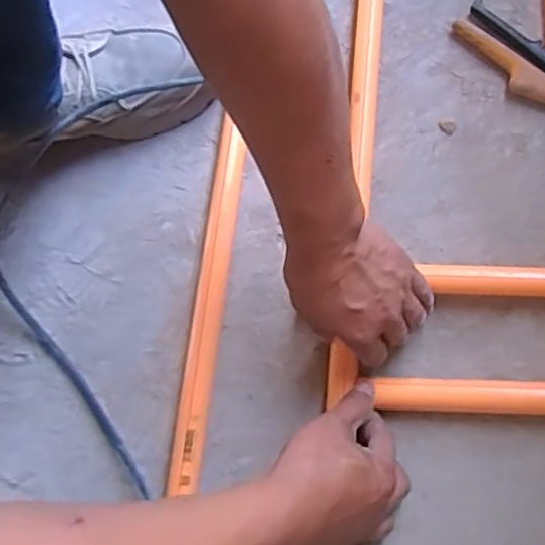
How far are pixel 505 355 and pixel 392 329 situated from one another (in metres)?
0.124

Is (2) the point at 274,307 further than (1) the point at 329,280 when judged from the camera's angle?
Yes

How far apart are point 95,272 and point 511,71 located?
442 millimetres

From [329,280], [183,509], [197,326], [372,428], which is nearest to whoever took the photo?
[183,509]

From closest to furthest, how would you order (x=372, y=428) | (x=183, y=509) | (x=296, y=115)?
1. (x=296, y=115)
2. (x=183, y=509)
3. (x=372, y=428)

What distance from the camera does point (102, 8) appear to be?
675mm

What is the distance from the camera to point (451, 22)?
0.593 meters

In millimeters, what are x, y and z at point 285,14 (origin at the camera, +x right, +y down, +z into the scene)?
(5, -126, 294)

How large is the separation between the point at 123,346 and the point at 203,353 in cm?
8.3

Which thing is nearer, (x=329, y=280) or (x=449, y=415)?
(x=329, y=280)

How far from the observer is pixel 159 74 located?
0.582 m

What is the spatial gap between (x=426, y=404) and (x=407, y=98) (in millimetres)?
288

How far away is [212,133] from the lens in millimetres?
636

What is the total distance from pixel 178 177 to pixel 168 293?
111 mm

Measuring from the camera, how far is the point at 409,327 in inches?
20.20

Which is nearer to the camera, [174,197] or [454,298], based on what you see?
[454,298]

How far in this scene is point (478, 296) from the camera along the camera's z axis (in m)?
0.559

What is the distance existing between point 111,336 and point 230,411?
0.128 m

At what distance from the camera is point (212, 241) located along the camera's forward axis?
23.32 inches

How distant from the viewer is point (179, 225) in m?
0.626

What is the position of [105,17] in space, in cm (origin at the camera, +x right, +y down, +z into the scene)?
(-17.5, -27.1, 67.3)

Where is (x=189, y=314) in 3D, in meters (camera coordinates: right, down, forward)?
(-0.071, 0.034, 0.613)

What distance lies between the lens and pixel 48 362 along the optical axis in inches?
24.84
